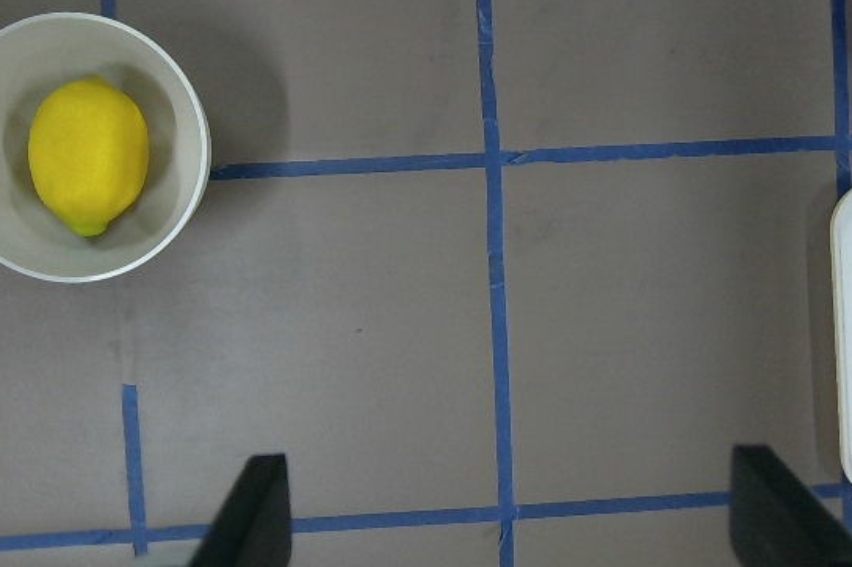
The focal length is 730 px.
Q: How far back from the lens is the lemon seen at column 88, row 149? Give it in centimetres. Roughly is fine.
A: Around 42 centimetres.
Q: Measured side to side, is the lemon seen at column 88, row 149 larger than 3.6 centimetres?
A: Yes.
